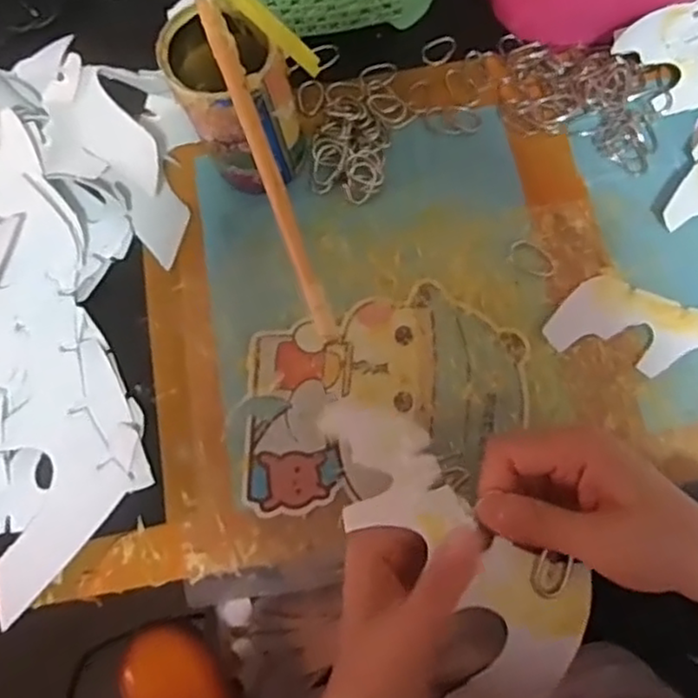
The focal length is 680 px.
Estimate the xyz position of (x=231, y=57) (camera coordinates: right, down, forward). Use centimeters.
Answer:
(-6.1, -15.5, 34.9)

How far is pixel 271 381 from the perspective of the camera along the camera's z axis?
44.1cm

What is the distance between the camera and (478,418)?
42.5 cm

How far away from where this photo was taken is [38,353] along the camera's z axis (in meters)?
0.439

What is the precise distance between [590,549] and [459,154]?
0.280 m

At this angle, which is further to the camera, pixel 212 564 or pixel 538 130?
pixel 538 130

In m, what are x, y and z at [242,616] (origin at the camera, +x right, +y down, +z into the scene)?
(-0.083, 0.211, 0.580)

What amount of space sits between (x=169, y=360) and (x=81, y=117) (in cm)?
16.6

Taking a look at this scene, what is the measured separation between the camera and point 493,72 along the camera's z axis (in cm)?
47.7

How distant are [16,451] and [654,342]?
40.6 cm

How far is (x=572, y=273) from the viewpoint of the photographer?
0.438 metres

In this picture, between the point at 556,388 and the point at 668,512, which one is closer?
the point at 668,512

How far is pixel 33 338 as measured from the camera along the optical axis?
0.438m

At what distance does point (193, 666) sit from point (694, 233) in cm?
45.7

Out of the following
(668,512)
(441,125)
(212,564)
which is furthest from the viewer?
(441,125)

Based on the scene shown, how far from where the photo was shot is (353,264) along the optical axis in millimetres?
451

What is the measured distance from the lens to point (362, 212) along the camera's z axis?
461 millimetres

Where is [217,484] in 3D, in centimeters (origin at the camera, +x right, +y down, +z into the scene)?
(-7.8, 8.0, 43.2)

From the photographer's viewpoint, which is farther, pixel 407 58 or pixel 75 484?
pixel 407 58

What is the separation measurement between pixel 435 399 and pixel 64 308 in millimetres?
240

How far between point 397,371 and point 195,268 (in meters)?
0.154

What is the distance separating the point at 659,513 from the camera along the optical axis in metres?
0.302

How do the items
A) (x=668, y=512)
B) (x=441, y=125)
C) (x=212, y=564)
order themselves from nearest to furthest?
(x=668, y=512), (x=212, y=564), (x=441, y=125)
